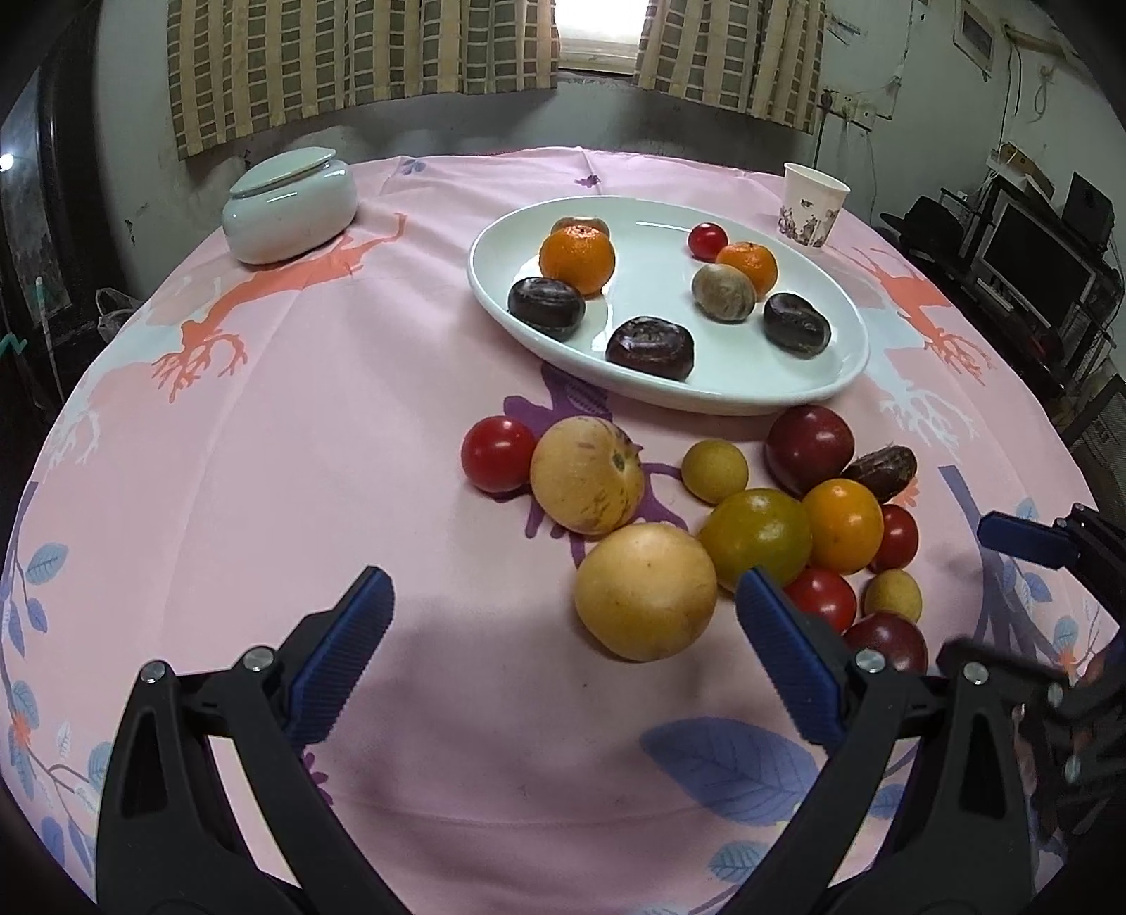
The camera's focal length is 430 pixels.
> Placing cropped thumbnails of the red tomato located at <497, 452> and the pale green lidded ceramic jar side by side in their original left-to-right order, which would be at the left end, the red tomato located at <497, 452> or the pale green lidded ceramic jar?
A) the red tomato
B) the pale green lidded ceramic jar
B)
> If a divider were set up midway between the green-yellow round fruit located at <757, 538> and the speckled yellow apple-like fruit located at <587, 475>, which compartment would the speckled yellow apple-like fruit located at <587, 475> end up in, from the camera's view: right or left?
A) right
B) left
B)
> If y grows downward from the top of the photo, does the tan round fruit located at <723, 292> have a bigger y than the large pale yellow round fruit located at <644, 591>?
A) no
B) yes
A)
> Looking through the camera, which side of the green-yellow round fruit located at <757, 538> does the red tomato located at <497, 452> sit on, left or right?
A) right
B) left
B)
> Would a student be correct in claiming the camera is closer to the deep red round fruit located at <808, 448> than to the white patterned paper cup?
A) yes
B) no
A)
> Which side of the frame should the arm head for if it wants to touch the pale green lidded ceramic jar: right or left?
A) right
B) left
B)
